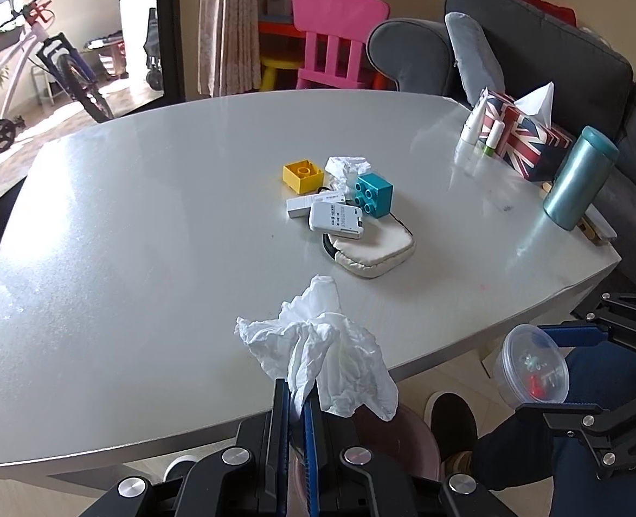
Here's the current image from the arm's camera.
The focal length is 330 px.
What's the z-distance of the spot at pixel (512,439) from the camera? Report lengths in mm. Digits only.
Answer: 336
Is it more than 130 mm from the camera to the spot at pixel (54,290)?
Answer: yep
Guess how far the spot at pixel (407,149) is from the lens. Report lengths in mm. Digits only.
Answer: 468
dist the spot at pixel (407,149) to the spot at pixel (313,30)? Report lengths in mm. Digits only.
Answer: 955
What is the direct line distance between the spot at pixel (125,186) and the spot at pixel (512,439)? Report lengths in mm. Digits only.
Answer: 580
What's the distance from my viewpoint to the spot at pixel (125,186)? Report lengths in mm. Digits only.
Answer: 342
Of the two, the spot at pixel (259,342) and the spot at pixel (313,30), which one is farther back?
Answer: spot at pixel (313,30)
